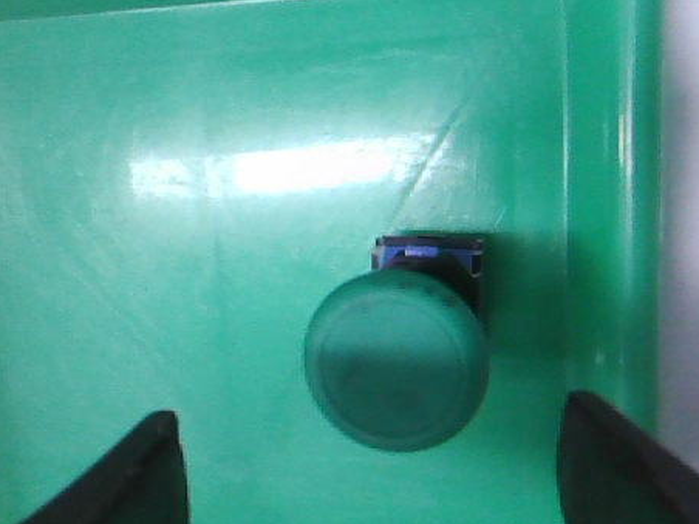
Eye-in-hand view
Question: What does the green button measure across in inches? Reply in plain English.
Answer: 1.5 inches or so.

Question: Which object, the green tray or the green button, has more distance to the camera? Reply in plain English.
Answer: The green tray, I'd say.

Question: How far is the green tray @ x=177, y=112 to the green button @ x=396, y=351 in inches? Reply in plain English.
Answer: My estimate is 5.0 inches.

